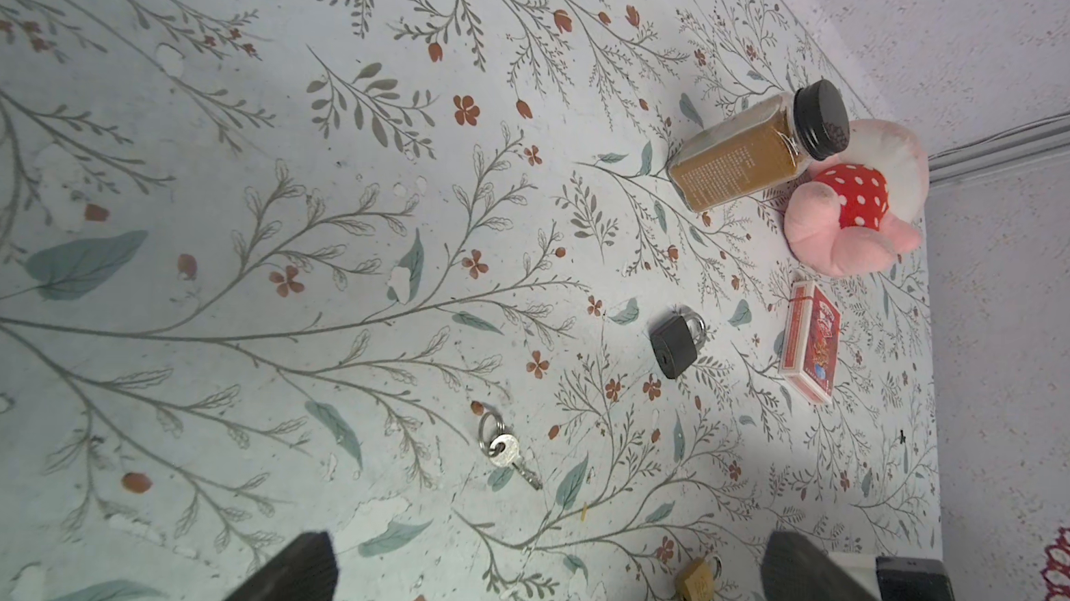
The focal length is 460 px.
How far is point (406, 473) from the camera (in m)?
0.21
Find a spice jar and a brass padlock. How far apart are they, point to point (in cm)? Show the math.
Spice jar: at (754, 152), depth ≈ 29.2 cm
Brass padlock: at (695, 582), depth ≈ 29.1 cm
Difference across the image ≈ 25.9 cm
Depth difference = 29.2 - 29.1 = 0.1 cm
Distance = √(difference across the image² + depth difference²) = √(25.9² + 0.1²) = 25.9 cm
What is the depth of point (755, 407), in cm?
37.3
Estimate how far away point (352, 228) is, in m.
0.21
